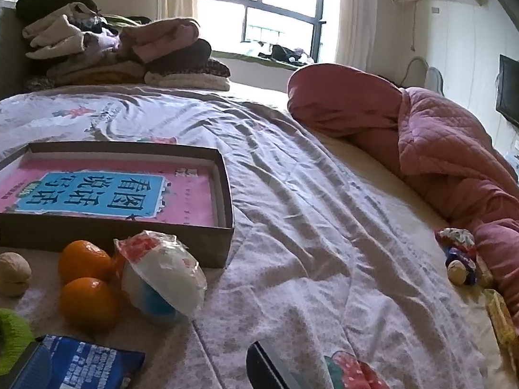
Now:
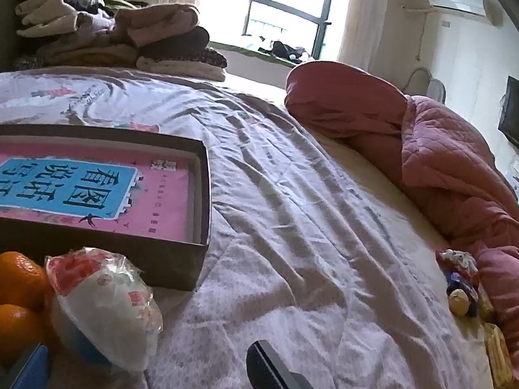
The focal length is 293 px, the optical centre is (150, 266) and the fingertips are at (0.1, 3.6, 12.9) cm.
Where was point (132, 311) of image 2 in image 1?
[187, 272]
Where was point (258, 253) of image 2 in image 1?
[273, 238]
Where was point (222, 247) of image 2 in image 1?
[244, 235]
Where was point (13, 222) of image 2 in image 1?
[71, 221]
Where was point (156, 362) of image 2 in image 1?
[202, 318]
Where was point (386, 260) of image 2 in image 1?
[384, 239]
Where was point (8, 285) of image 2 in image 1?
[81, 264]
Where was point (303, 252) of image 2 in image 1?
[311, 235]
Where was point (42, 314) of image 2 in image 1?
[111, 284]
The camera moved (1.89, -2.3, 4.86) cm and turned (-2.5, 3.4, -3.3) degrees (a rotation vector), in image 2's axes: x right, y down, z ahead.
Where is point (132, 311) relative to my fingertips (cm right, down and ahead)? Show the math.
Match in image 1: (187, 272)
Lens distortion: small
Without the rotation = (187, 272) rotated by (2.5, -3.4, 3.3) degrees = (169, 261)
Disparity in y = 261 − 311 = -50 px
Pixels from centre = 261 − 266 = -5 px
Depth = (focal length × move down − pixels from centre × move ahead) / disparity = (293 × (-2.3) − (-5) × 4.86) / (-50) = (-673.9 − (-24.3)) / (-50) = -649.6 / (-50) = 13.0 cm
Right of the camera = (x − centre x) × depth / focal length = (132 − 150) × 13.0 / 293 = -0.8 cm
Down from the camera = (y − centre y) × depth / focal length = (311 − 266) × 13.0 / 293 = 2.0 cm
From the fingertips = (right, down, depth) − fingertips = (-0.8, 2.0, 13.0) − (0.1, 3.6, 12.9) = (-0.9, -1.6, 0.1) cm
If I closed now, would that point be between the fingertips? maybe
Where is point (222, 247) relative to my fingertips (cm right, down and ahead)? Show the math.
Match in image 1: (244, 235)
Lens distortion: too large to triangulate
Estimated depth ≈ 22.9 cm
Right of the camera = (x − centre x) × depth / focal length = (222 − 150) × 22.9 / 293 = 5.6 cm
Down from the camera = (y − centre y) × depth / focal length = (247 − 266) × 22.9 / 293 = -1.5 cm
From the fingertips = (right, down, depth) − fingertips = (5.6, -1.5, 22.9) − (0.1, 3.6, 12.9) = (5.5, -5.1, 10.0) cm
If I closed now, would that point be between the fingertips? no
